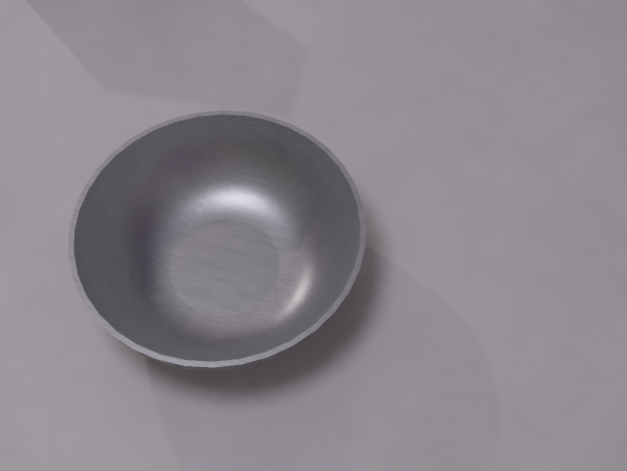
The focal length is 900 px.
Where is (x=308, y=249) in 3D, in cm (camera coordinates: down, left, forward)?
(0.8, 0.3, 52.2)

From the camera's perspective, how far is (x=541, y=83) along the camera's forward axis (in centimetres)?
59.5

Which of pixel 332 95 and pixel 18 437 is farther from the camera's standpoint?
pixel 332 95

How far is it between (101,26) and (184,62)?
69 mm

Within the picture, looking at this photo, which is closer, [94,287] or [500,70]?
[94,287]

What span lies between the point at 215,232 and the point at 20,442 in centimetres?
15.8

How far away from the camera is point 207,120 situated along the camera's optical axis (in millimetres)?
526

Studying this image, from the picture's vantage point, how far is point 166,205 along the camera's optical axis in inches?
21.09

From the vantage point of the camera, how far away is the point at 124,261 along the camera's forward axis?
20.22 inches

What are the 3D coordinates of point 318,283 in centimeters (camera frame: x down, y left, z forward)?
(2.7, -0.3, 50.5)

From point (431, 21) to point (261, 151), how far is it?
0.569 feet

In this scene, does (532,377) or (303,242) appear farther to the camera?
(303,242)

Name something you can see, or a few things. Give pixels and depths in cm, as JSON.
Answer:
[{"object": "bowl", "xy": [217, 239], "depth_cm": 53.1}]

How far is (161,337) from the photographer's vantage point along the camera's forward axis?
0.488 metres

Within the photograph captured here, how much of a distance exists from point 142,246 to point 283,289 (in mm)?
87

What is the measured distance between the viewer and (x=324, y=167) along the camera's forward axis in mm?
517

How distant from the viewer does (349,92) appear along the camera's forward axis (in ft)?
1.940

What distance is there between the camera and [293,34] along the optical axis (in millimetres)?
617
